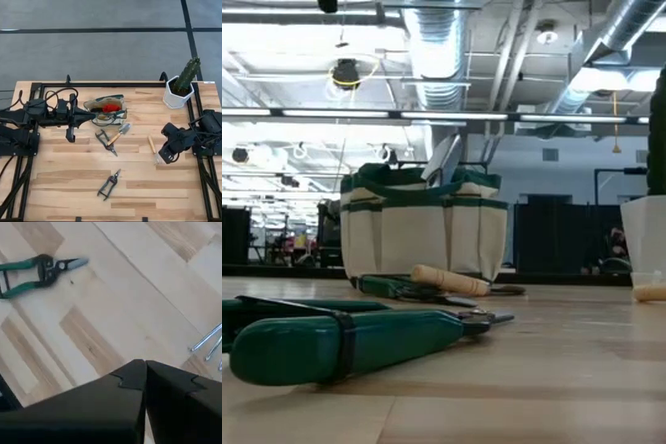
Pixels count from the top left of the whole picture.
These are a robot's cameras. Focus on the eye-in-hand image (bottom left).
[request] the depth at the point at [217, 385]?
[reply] 70 millimetres
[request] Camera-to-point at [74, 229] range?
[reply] 348 millimetres
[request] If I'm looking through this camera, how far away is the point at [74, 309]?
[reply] 358 millimetres
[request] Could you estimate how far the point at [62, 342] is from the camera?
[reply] 370 millimetres
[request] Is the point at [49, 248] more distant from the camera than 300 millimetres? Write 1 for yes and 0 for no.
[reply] 1
